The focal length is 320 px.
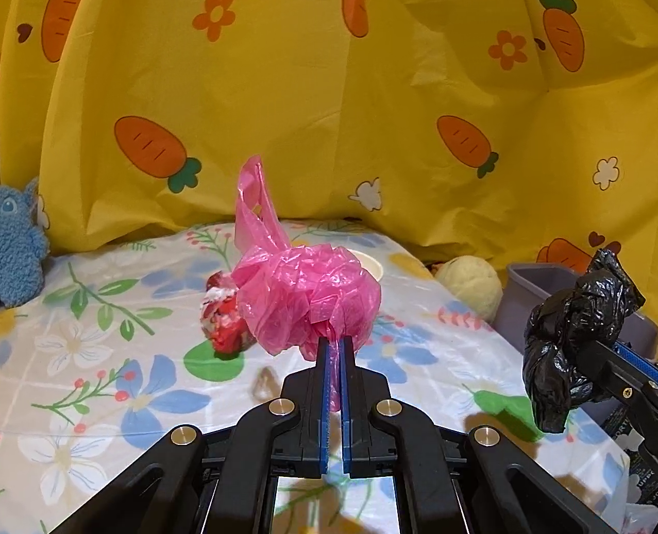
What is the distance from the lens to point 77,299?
0.30 m

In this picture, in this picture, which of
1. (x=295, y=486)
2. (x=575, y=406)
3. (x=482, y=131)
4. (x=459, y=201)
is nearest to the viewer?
(x=575, y=406)

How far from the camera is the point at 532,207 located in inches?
22.09

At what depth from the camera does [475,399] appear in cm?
25.3

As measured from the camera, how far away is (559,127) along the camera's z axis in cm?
46.9

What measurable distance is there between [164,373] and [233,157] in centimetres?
31.8

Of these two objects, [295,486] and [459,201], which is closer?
[295,486]

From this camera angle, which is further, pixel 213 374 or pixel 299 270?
pixel 213 374

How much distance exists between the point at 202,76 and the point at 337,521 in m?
0.53

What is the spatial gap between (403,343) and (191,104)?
1.425ft

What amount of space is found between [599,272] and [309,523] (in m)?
0.23

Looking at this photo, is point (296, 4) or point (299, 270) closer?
point (299, 270)

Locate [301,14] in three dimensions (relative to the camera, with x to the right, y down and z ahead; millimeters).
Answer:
(-36, -314, 296)

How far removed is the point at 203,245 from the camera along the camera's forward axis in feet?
1.41

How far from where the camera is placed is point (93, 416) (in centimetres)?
18.4

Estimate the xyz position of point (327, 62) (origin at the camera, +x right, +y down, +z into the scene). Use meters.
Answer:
(-0.003, -0.258, 0.334)

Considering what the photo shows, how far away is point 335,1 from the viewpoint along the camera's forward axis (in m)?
0.28

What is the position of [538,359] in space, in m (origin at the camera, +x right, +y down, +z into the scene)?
(0.102, 0.045, 0.124)

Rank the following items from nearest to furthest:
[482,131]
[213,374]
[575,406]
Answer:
1. [575,406]
2. [213,374]
3. [482,131]

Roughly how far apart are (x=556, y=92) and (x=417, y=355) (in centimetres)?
61.6

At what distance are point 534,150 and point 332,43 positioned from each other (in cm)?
47.8

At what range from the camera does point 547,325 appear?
0.436 ft

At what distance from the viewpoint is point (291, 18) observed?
30.0 centimetres
